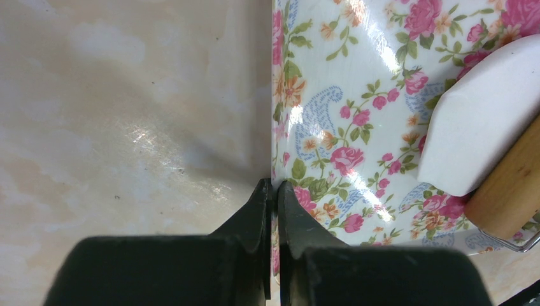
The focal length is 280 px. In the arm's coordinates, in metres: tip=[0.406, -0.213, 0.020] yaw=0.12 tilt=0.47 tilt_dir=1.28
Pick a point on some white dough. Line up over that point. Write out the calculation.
White dough: at (486, 109)
Where the gripper would land: (274, 187)
Gap right in the image ~ 0.115 m
Gap up in the image ~ 0.040 m
Image right, in the arm's axes = (cos(yaw), sin(yaw)) = (cos(0.12), sin(0.12)) = (0.993, 0.120)
Image up, in the arm's axes = (-sin(yaw), cos(yaw)) = (-0.120, 0.993)
Move = gap right * image right + gap up * image up = 0.115 * (0.993, 0.120) + 0.040 * (-0.120, 0.993) = (0.109, 0.054) m
Target = tip + move = (0.406, -0.213) + (0.109, 0.054) = (0.515, -0.159) m
Distance to move = sqrt(0.109**2 + 0.054**2) = 0.122 m
Already lined up (within 0.02 m)? 0.122 >= 0.02, so no
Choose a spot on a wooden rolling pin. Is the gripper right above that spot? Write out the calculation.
Wooden rolling pin: at (503, 205)
Where the gripper would land: (274, 187)
Gap right in the image ~ 0.139 m
Gap up in the image ~ -0.019 m
Image right, in the arm's axes = (cos(yaw), sin(yaw)) = (cos(0.12), sin(0.12)) = (0.993, 0.120)
Image up, in the arm's axes = (-sin(yaw), cos(yaw)) = (-0.120, 0.993)
Move = gap right * image right + gap up * image up = 0.139 * (0.993, 0.120) + (-0.019) * (-0.120, 0.993) = (0.140, -0.002) m
Target = tip + move = (0.406, -0.213) + (0.140, -0.002) = (0.546, -0.215) m
Distance to move = sqrt(0.140**2 + (-0.002)**2) = 0.140 m
Lined up (within 0.02 m)? 0.140 >= 0.02, so no
